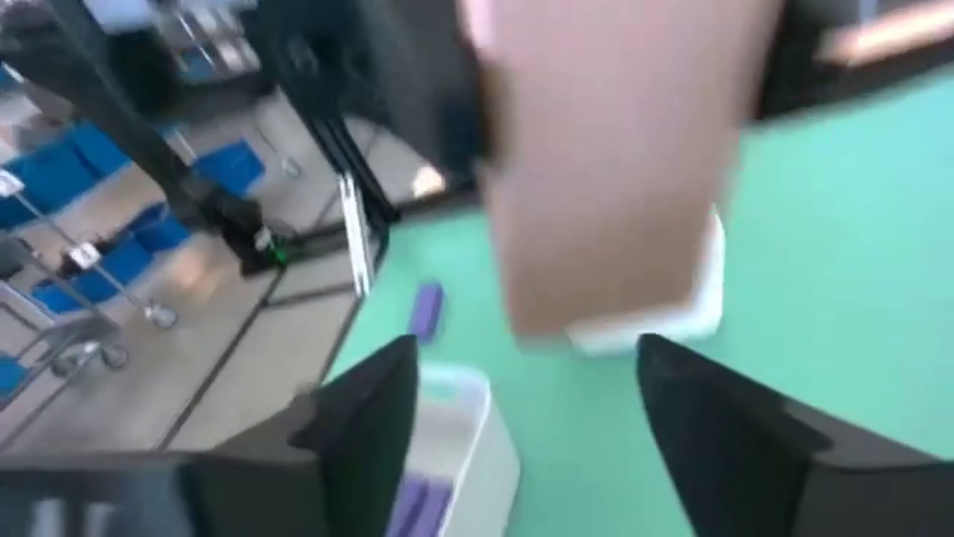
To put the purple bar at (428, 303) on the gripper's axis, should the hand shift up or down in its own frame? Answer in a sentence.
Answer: Move the gripper down.
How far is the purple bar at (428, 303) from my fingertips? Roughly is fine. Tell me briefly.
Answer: Around 396 mm, I'd say.
